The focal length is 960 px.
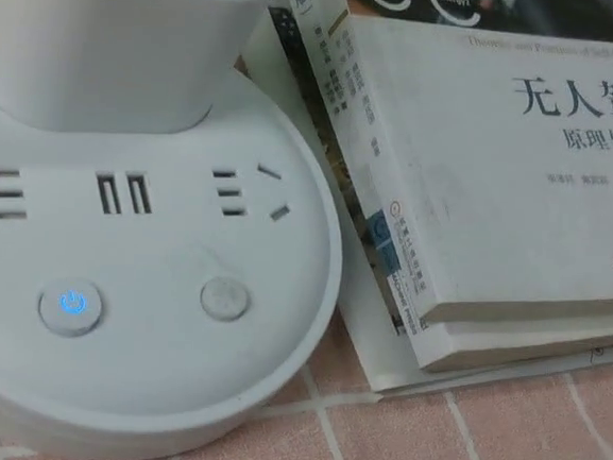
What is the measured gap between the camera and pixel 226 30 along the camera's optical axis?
0.265 metres

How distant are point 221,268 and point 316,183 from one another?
0.055 meters

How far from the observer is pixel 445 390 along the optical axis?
321 mm

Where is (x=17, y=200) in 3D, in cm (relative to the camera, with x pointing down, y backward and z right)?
(-0.9, -26.3, -8.0)

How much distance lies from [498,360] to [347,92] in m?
0.107

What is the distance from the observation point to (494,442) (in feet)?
1.039

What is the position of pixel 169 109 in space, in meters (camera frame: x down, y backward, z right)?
(-0.036, -0.287, -0.041)

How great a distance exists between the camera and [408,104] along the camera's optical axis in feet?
1.100

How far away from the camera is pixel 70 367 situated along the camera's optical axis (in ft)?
0.796

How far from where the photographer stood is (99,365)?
0.806 feet

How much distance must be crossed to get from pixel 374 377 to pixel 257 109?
0.315 feet

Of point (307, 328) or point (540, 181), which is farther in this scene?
point (540, 181)

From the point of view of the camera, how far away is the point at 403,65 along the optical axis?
0.346 meters

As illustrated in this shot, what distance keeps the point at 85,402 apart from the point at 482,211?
0.481 ft

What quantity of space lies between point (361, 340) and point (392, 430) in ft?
0.099

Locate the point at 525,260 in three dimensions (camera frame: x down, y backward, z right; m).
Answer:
(0.010, -0.314, 0.069)

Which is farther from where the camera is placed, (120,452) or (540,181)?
(540,181)

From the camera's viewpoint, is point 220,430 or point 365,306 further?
point 365,306

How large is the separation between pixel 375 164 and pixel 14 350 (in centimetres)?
14.2

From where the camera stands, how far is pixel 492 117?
346 millimetres

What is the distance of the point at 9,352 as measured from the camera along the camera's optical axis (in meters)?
0.238
